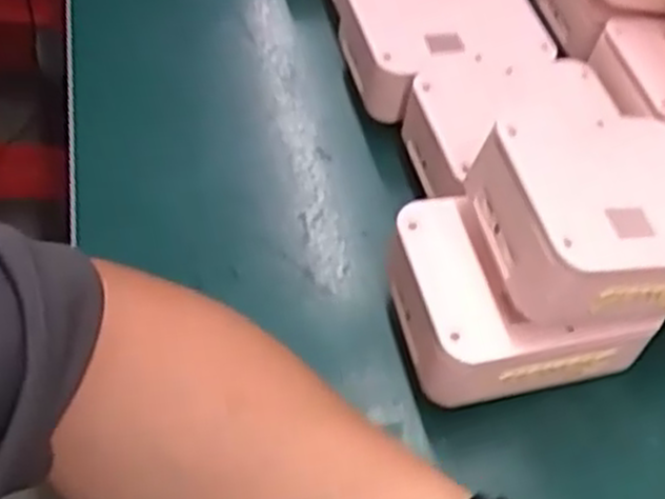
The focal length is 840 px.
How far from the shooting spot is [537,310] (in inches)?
15.48

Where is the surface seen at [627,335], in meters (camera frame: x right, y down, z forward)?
(0.150, 0.044, 0.415)

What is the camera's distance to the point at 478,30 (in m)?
0.540

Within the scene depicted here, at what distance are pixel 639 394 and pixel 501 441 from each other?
8.0cm

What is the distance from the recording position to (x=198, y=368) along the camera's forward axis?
377 mm

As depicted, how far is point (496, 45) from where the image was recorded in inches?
21.00

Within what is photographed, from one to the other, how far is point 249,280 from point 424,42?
18.4 cm

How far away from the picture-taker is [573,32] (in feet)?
1.821

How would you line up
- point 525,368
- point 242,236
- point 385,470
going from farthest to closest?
point 242,236 > point 525,368 > point 385,470

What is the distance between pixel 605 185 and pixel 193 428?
8.42 inches

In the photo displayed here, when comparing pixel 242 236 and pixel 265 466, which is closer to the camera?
pixel 265 466

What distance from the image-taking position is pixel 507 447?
0.452 meters

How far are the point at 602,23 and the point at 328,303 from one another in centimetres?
25.7

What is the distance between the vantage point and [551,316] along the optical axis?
0.394m

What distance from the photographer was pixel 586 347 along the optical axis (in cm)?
41.3

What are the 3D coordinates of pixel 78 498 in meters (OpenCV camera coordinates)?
(-0.103, 0.103, 0.393)

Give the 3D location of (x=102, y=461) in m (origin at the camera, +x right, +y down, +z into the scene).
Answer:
(-0.092, 0.087, 0.385)

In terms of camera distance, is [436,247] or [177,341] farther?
[436,247]

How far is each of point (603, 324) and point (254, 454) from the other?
17.2cm

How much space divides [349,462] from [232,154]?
259 mm

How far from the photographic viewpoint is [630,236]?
376mm

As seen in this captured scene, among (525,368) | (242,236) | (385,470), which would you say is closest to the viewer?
(385,470)
